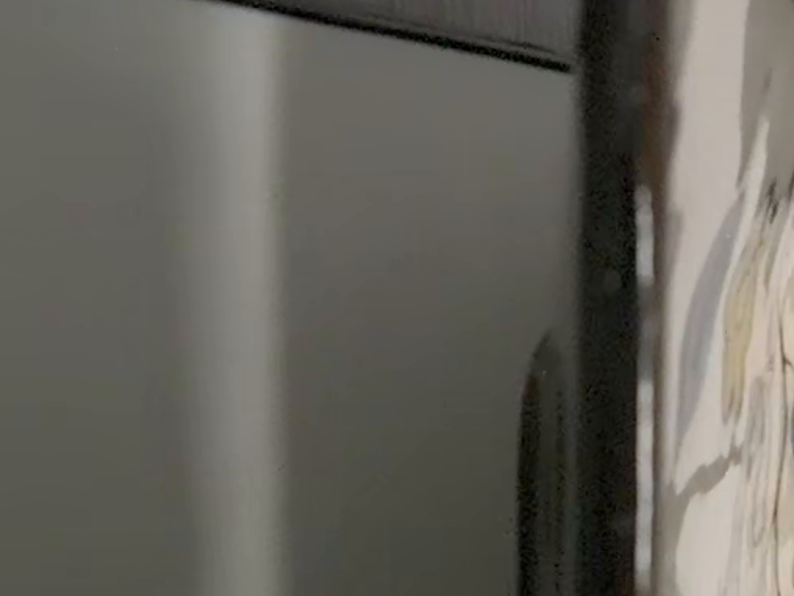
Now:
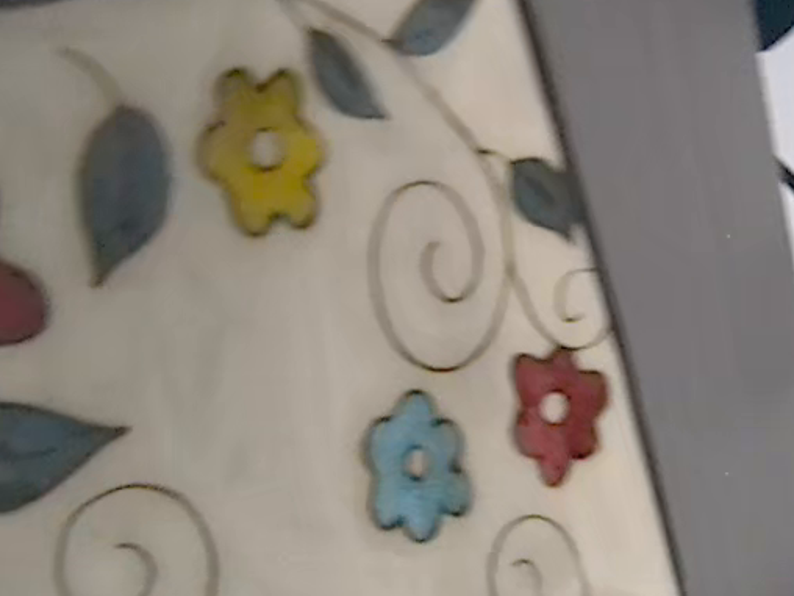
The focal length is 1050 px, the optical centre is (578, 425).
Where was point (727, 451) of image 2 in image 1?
out of view
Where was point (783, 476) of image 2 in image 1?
out of view
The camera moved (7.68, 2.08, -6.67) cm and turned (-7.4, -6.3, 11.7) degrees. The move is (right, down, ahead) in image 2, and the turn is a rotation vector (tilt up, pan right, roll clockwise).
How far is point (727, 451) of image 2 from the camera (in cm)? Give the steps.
In image 1: out of view, so can't triangulate
Depth by eye ≈ 45.1 cm
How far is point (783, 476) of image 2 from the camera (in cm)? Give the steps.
In image 1: out of view, so can't triangulate
Depth by eye ≈ 49.2 cm
